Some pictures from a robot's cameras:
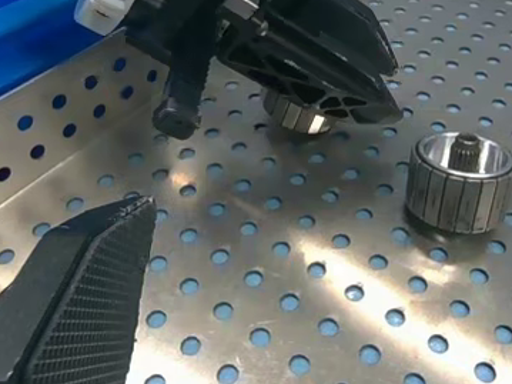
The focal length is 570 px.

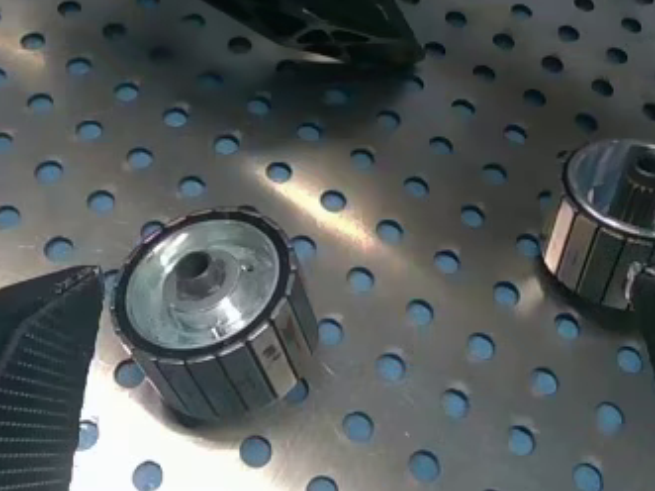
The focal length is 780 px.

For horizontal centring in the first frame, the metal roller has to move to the left.
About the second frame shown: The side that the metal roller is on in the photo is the left.
